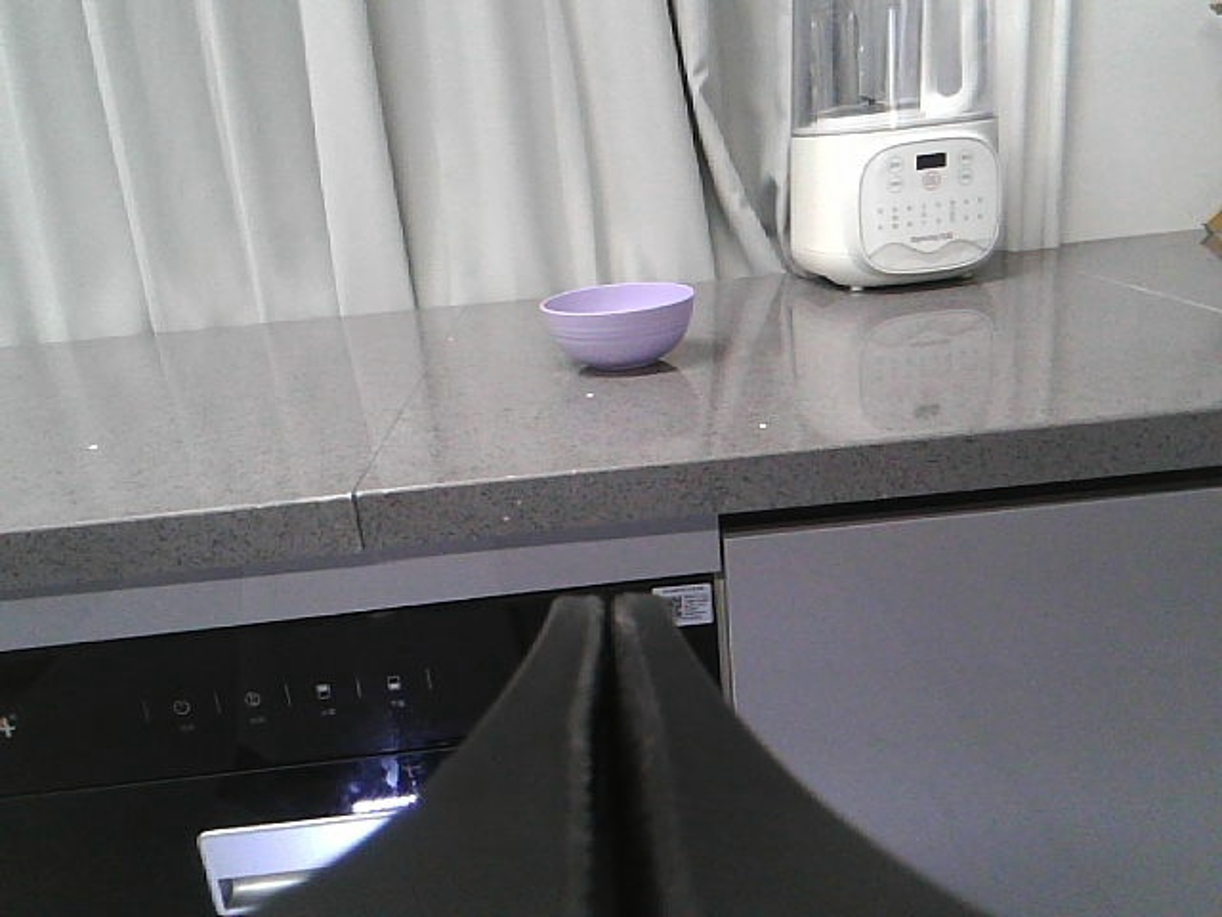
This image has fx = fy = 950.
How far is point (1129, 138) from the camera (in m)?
1.185
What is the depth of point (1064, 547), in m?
0.640
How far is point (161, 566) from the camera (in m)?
0.602
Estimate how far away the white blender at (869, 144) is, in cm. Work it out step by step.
Physical span: about 21.3 cm
Edges: (791, 144), (995, 144)
Apparent span = 995 - 791 = 204 px
Depth = focal length * physical span / apparent span = 950 * 21.3 / 204 = 99.2 cm
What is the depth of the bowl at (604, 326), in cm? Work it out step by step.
Physical span: about 11.9 cm
Edges: (547, 326), (688, 326)
Apparent span = 688 - 547 = 141 px
Depth = focal length * physical span / apparent span = 950 * 11.9 / 141 = 80.2 cm
